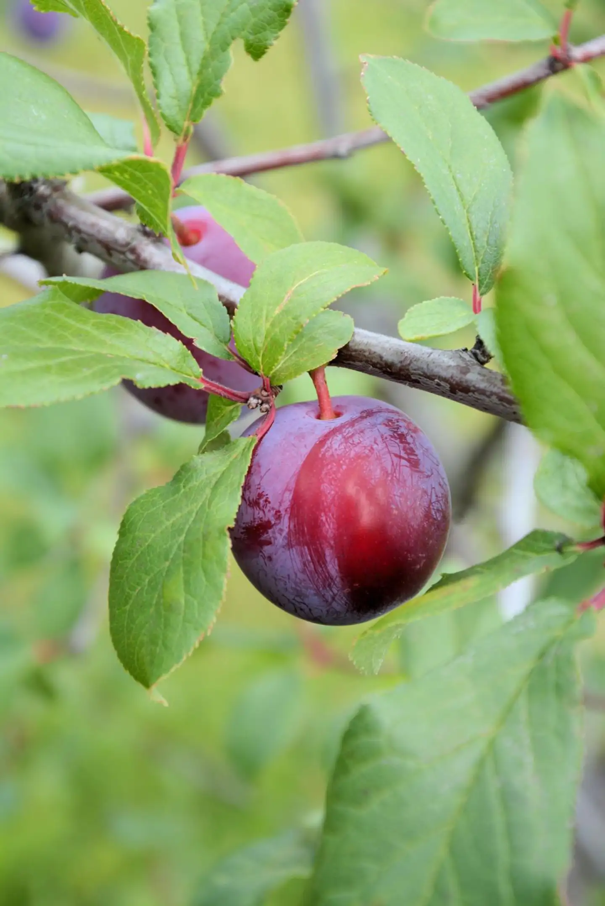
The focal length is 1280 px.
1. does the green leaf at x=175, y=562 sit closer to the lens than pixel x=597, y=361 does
no
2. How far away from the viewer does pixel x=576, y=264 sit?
about 7.6 in
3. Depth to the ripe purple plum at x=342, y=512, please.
about 9.9 in
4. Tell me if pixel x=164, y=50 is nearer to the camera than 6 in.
no
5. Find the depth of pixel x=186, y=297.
about 10.0 in
